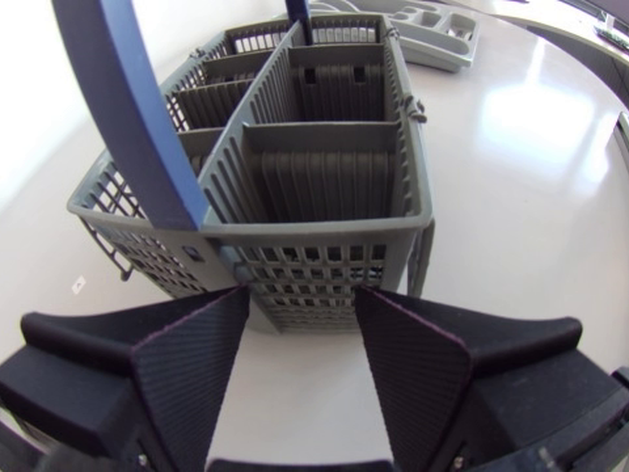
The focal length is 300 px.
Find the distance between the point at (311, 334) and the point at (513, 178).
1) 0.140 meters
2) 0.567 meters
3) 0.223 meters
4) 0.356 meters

3

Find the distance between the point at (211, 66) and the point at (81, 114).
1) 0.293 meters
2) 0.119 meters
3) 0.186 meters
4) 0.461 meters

4

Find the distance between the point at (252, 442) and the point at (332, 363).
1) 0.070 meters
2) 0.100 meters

1

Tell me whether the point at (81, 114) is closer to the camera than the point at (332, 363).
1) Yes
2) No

2

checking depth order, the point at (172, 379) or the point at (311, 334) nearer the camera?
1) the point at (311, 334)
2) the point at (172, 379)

2

